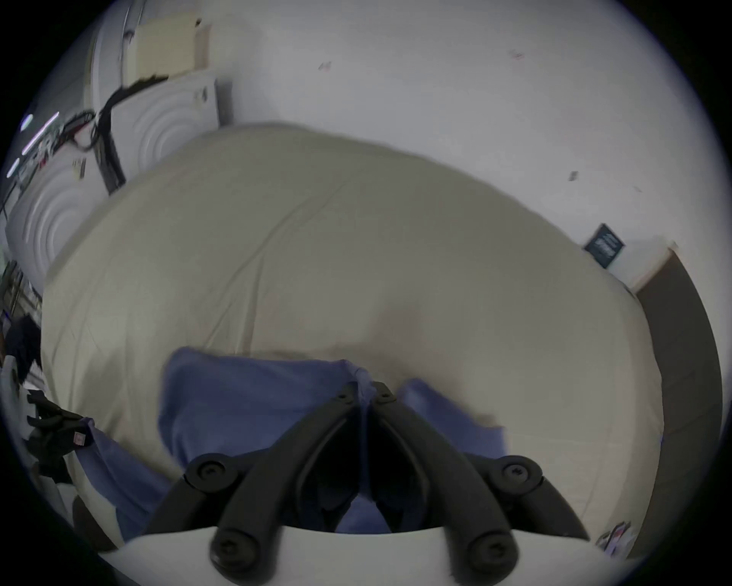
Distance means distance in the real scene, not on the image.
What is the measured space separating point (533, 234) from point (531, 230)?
0.019 meters

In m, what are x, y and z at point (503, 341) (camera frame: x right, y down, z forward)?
(0.168, 0.059, 0.226)

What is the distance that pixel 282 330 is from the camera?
0.199 m

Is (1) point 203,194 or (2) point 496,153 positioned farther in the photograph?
(2) point 496,153

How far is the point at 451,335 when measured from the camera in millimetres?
221

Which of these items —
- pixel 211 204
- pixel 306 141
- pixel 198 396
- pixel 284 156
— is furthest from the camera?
pixel 306 141

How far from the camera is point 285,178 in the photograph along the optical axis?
369 millimetres

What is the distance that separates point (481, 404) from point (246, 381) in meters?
0.222

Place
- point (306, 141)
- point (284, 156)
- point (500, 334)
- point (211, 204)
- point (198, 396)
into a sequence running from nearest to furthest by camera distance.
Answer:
1. point (198, 396)
2. point (500, 334)
3. point (211, 204)
4. point (284, 156)
5. point (306, 141)

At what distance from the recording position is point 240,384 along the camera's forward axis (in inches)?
6.04

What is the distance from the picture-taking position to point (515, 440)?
0.158 meters

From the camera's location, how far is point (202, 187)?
0.331m

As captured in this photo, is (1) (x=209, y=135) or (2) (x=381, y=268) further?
(1) (x=209, y=135)

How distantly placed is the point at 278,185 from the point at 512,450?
0.522 metres

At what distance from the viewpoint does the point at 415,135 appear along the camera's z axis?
608 millimetres

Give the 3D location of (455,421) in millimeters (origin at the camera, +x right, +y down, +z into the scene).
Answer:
(79, 113, 160)

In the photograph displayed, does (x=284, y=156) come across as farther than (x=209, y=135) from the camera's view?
No

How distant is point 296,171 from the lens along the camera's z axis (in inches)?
15.46

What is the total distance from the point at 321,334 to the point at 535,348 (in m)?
0.271

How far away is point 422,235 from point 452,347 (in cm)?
17.7

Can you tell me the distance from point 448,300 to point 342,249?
0.146 m

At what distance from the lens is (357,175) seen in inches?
16.04

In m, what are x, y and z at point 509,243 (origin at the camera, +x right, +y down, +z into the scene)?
(0.282, -0.099, 0.360)
